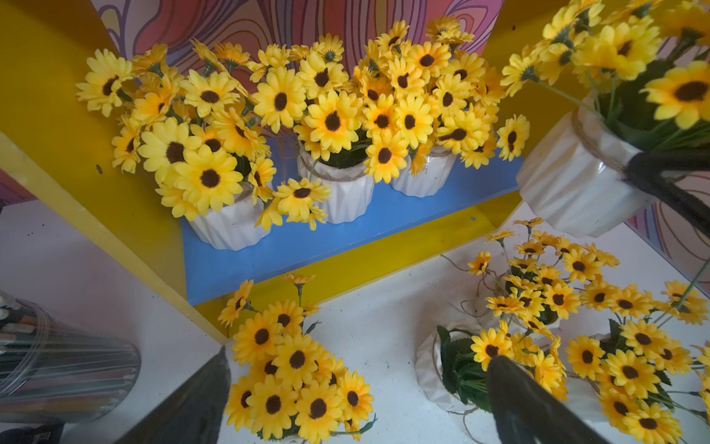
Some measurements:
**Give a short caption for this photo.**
Artificial flowers in white pots around a shelf

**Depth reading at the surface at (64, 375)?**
~24.7 centimeters

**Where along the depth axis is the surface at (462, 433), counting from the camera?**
~33.5 centimeters

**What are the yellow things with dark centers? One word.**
Sunflowers

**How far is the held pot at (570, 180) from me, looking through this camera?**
~20.2 centimeters

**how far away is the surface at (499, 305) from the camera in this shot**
~28.3 centimeters

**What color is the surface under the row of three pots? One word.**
Blue

